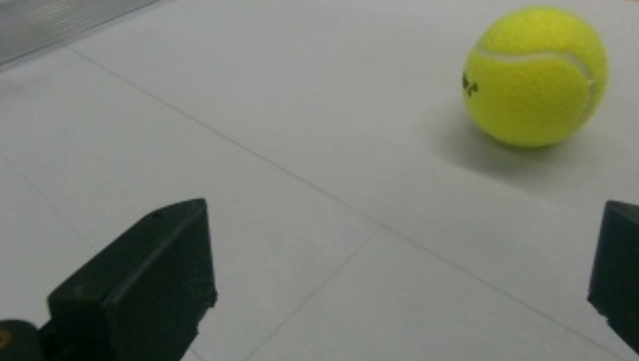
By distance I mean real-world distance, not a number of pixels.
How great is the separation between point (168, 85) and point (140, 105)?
1.05 inches

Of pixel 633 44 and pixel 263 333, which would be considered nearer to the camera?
pixel 263 333

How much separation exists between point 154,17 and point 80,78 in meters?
0.103

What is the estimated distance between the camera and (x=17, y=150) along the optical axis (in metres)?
0.291

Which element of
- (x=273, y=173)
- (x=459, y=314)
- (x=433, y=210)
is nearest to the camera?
(x=459, y=314)

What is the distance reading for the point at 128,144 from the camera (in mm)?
280

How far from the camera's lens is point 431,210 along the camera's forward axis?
8.13 inches

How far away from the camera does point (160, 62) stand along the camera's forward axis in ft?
1.160

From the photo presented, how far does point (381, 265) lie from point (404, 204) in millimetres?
37

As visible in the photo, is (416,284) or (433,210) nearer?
(416,284)

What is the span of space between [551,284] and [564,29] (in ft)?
0.360

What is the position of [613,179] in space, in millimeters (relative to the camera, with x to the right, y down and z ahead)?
(143, -1, 204)

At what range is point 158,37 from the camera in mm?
386

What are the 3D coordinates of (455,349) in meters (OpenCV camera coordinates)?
(0.050, 0.062, 0.156)

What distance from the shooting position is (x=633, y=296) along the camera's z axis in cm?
7.9

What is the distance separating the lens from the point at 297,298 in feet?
0.598

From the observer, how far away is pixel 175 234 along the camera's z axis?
0.080 metres

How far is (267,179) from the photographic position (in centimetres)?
24.0

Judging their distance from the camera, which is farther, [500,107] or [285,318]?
[500,107]

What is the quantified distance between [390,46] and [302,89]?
7.9 centimetres

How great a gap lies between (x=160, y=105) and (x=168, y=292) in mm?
253

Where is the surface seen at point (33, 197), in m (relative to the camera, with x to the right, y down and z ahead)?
(-0.154, 0.010, 0.255)

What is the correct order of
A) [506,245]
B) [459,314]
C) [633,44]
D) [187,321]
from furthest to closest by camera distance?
[633,44], [506,245], [459,314], [187,321]
